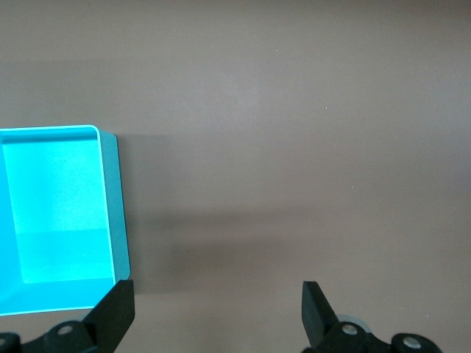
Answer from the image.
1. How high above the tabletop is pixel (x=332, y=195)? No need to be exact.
0 centimeters.
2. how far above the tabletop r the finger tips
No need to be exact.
43 centimeters.
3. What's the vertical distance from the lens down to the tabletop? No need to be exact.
58 centimeters.
